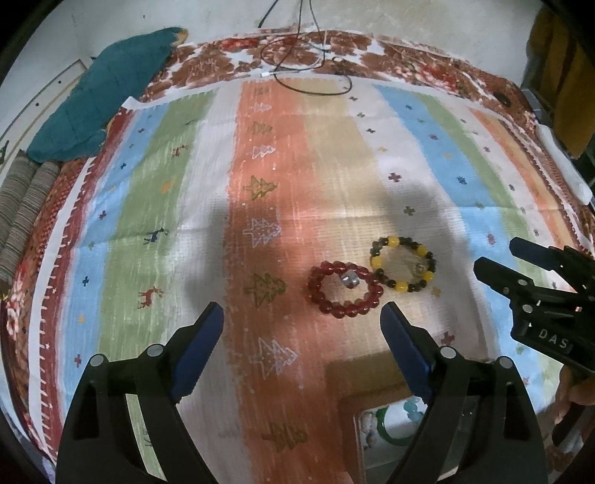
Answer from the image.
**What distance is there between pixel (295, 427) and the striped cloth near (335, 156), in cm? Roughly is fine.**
34 centimetres

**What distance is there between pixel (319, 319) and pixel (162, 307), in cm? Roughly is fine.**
17 centimetres

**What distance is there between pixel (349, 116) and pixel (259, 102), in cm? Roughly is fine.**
17 centimetres

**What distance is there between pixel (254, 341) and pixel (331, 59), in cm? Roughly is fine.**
71 centimetres

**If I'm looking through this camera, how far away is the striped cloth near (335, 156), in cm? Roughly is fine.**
31 centimetres

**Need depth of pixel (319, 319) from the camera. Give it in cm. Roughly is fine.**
21 centimetres

